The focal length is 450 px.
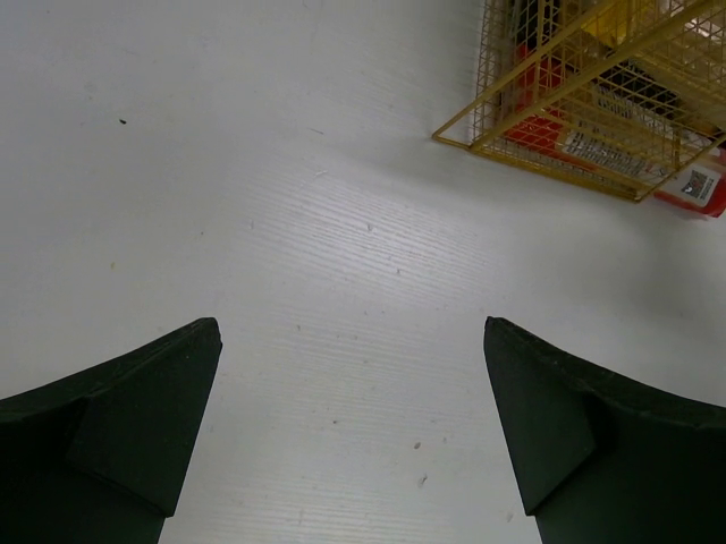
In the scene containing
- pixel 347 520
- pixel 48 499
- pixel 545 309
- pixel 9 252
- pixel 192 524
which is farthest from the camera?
pixel 545 309

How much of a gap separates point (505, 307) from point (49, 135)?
0.359 metres

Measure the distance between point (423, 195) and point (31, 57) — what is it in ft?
0.928

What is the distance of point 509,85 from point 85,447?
402 millimetres

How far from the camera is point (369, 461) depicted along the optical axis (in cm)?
33.3

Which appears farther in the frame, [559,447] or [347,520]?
[347,520]

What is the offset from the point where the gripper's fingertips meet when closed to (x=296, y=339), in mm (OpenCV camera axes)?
(-44, 28, 172)

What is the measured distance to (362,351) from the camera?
33.8 cm

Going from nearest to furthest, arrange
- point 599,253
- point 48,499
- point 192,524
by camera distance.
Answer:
point 48,499 → point 192,524 → point 599,253

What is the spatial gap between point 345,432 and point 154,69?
29.0 centimetres

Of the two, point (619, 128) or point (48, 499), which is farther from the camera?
point (619, 128)

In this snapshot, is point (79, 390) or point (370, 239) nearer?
point (79, 390)

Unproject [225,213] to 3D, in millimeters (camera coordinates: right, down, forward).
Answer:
(-99, -45, 311)

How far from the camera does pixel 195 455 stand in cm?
29.2

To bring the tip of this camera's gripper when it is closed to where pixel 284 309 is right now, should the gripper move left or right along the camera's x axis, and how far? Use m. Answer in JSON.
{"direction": "left", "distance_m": 0.053}

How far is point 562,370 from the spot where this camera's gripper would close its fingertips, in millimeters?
73

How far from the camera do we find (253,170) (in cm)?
32.0

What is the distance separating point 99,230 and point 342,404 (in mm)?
203

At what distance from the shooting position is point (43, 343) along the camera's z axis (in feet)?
0.876

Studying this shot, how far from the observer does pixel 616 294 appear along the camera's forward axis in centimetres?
43.4

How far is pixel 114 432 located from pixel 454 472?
31.8 cm

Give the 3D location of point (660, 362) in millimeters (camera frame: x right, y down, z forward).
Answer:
(300, 85, 447)

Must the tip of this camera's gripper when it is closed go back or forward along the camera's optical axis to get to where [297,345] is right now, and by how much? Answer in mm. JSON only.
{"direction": "forward", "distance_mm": 172}

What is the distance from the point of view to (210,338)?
144mm

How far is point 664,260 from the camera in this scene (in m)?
0.461

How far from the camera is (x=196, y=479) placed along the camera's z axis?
29.0 centimetres

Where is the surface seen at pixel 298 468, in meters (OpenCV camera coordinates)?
(-0.048, 0.135, 0.314)
